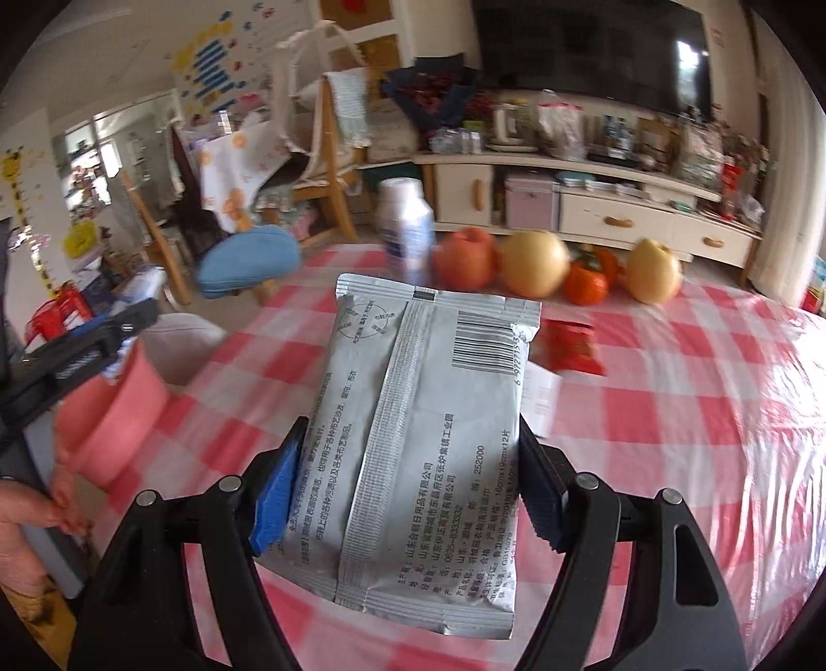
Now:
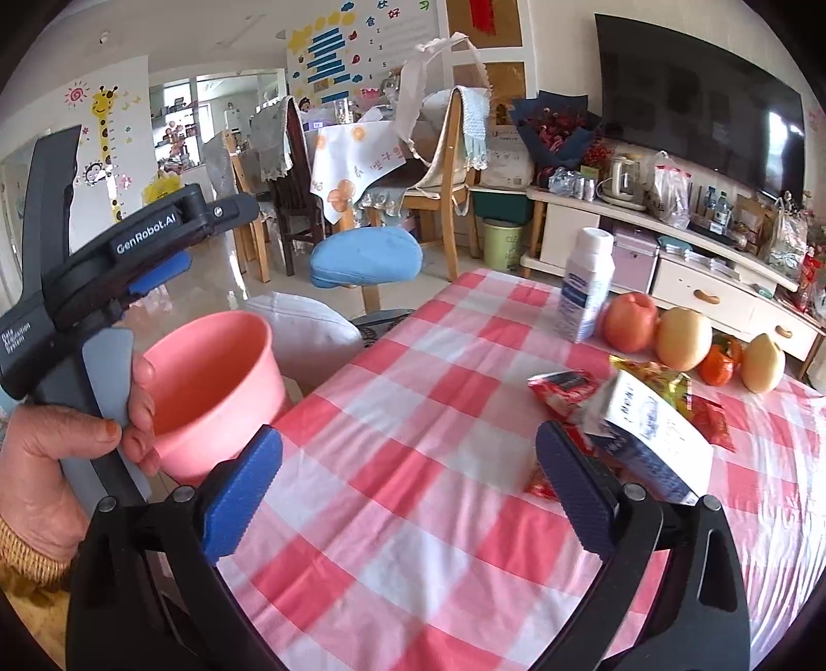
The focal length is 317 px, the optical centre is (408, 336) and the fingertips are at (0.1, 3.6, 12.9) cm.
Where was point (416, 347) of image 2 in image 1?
[260, 333]
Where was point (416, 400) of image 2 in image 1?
[252, 379]
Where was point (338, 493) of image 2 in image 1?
[192, 468]
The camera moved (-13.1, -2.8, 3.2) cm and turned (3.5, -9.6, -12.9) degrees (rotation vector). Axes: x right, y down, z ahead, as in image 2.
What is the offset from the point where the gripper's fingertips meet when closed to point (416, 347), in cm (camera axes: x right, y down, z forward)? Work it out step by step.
Match in image 1: (260, 333)
Lens distortion: too large to triangulate
Depth ≈ 36.6 cm
Right of the camera = (x - centre x) * depth / focal length = (416 - 408) * 36.6 / 317 = 0.9 cm
Down from the camera = (y - centre y) * depth / focal length = (347 - 336) * 36.6 / 317 = 1.3 cm
Offset = (right, down, depth) - fingertips = (0.9, 1.3, 36.6) - (0.1, 3.6, 12.9) = (0.8, -2.3, 23.7) cm
If I closed now, would that point be between the fingertips? no
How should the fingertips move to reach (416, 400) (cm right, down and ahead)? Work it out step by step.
Match in image 1: (252, 379)
Lens distortion: too large to triangulate
Depth ≈ 29.8 cm
Right of the camera = (x - centre x) * depth / focal length = (416 - 408) * 29.8 / 317 = 0.8 cm
Down from the camera = (y - centre y) * depth / focal length = (400 - 336) * 29.8 / 317 = 6.0 cm
Offset = (right, down, depth) - fingertips = (0.8, 6.0, 29.8) - (0.1, 3.6, 12.9) = (0.7, 2.4, 16.9) cm
If I closed now, would that point be between the fingertips? no
